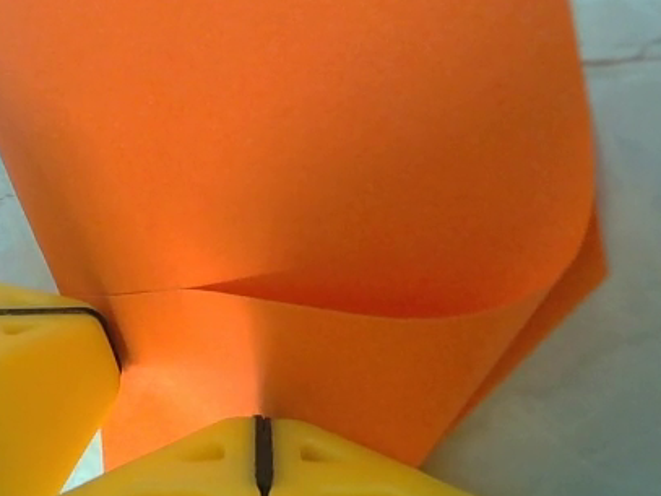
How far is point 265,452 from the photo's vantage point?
79 mm

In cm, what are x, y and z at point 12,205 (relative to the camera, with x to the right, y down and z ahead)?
(-6.1, -0.8, 11.6)

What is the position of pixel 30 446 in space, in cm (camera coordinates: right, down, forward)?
(-4.4, 2.9, 8.9)

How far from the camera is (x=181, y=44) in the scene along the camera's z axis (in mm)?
75

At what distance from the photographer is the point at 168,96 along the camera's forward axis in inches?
3.11

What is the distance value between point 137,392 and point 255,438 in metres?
0.039

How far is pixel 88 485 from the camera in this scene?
0.069 metres

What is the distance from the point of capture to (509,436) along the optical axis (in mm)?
73

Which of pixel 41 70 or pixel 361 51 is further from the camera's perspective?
pixel 41 70

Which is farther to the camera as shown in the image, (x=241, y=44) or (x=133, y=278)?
(x=133, y=278)

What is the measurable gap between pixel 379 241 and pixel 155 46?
0.037 m

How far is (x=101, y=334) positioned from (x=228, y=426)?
33 mm

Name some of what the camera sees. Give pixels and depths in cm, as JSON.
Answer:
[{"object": "paper", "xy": [233, 82], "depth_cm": 7.3}]

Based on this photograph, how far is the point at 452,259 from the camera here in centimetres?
6.7

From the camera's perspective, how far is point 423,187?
2.58 inches

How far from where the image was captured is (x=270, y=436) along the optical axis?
0.084m

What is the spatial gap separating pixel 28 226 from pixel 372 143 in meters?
0.079
